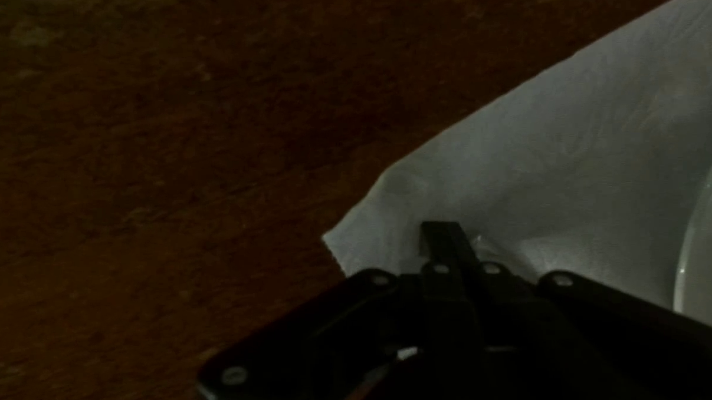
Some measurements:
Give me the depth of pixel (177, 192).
15.5 cm
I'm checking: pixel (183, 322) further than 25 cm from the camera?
no
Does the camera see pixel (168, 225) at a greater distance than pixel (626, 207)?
no
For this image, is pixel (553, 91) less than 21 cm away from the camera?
yes
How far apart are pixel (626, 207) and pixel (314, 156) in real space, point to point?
13.2 cm
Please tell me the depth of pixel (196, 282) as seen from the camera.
16.3 cm
